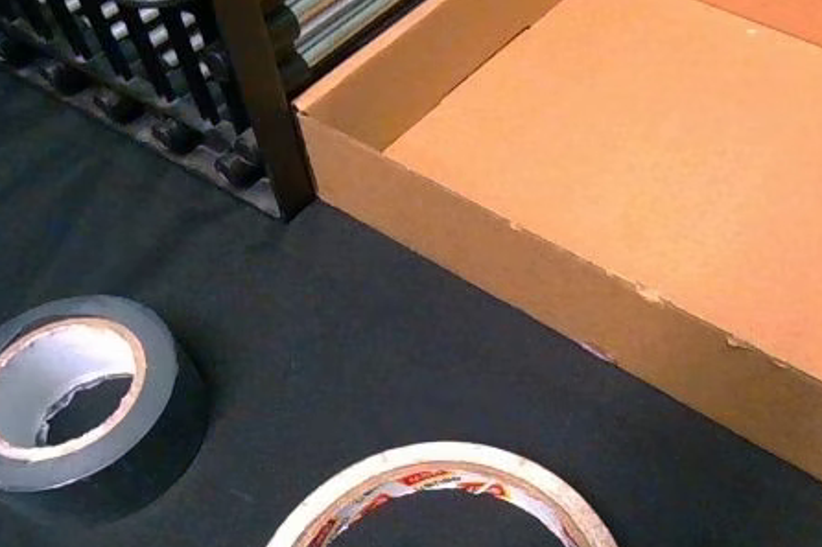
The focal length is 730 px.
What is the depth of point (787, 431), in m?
0.19
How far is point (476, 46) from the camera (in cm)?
29.0
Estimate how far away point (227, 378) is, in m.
0.22
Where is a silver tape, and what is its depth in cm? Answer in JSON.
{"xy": [144, 437], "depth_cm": 18.0}
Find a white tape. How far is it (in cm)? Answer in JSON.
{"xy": [419, 476], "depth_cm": 19.6}
